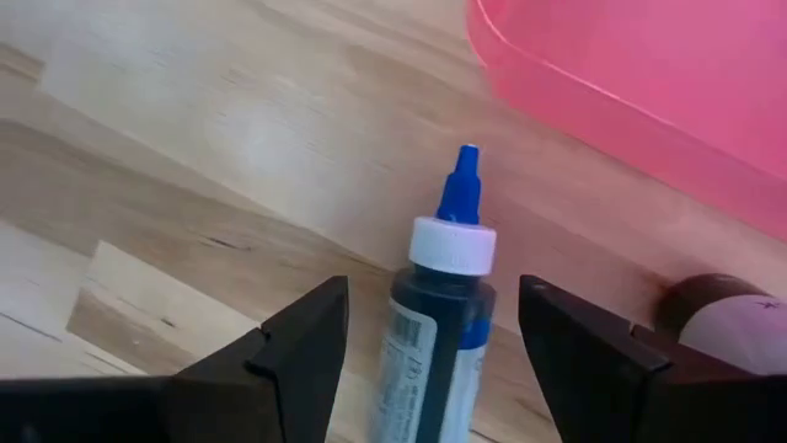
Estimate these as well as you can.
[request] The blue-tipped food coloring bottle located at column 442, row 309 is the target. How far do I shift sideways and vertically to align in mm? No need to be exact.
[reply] Right by 2 mm, down by 12 mm.
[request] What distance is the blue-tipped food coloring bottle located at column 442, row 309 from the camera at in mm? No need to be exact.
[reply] 122 mm.
